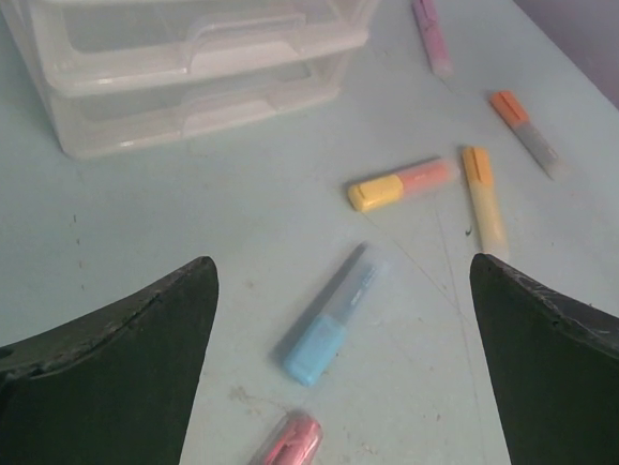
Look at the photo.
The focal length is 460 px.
Should the robot move its gripper left or right to line up with the yellow highlighter at column 489, row 224?
Right

Image-space vertical direction needed to move the yellow highlighter at column 489, row 224 onto the blue highlighter at column 314, row 353: up or down?
Down

To get to the blue highlighter at column 314, row 353, must the yellow highlighter at column 489, row 224 move right or left in the picture?
Left

